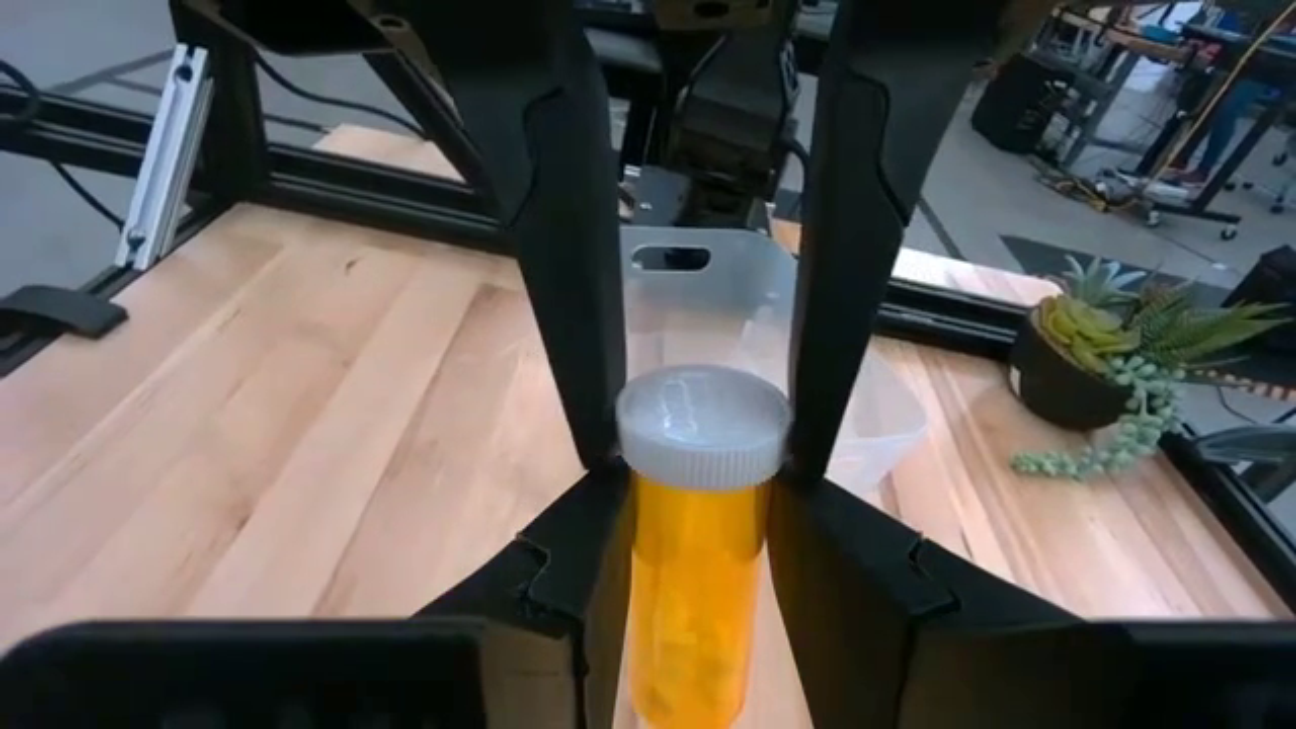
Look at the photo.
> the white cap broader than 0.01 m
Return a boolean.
True
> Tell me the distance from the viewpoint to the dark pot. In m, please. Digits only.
0.461
